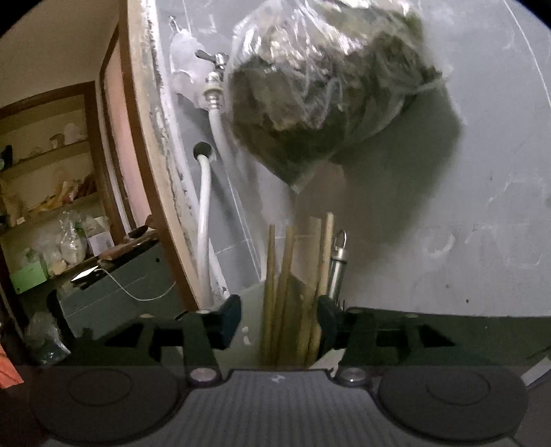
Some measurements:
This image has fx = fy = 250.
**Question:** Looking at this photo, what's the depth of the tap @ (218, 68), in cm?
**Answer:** Around 36.5 centimeters.

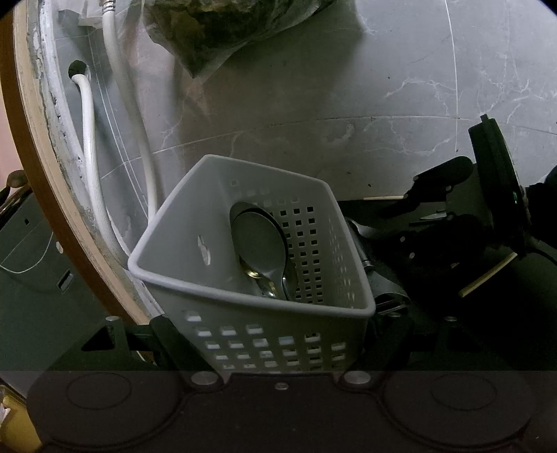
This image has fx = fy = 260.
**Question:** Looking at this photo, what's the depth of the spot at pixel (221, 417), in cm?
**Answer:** Around 4.3 centimeters.

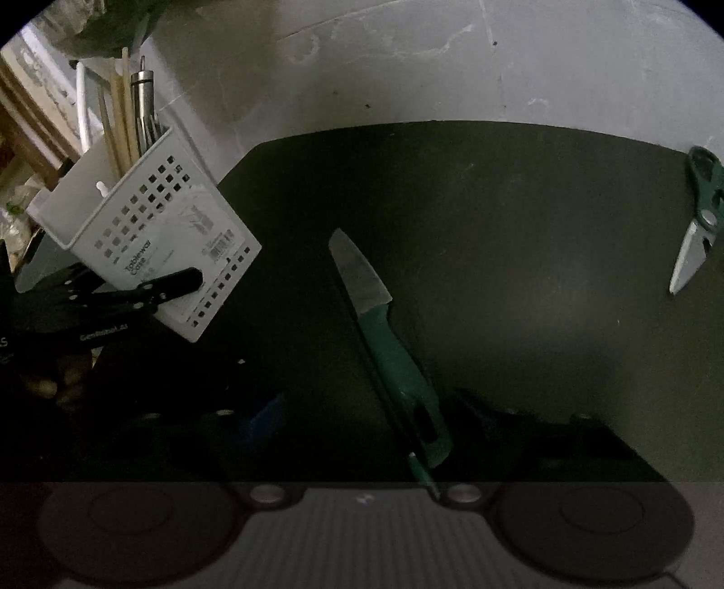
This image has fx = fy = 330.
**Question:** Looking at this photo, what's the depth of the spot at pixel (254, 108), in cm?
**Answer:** Around 40.5 centimeters.

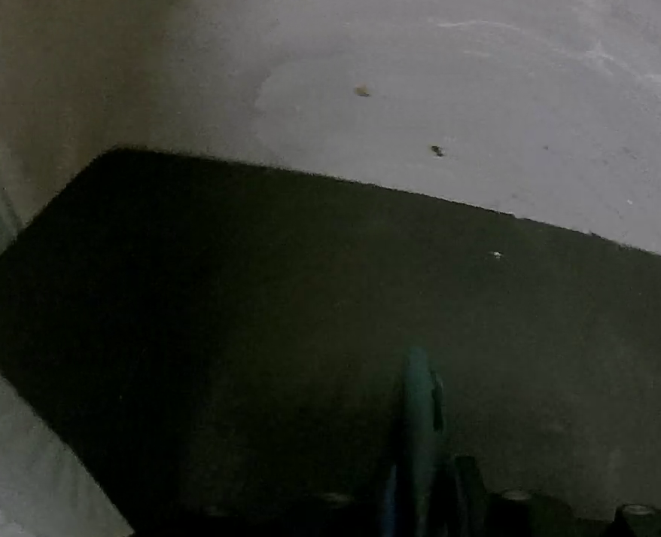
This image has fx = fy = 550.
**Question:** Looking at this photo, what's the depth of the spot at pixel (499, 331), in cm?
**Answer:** Around 19.6 centimeters.

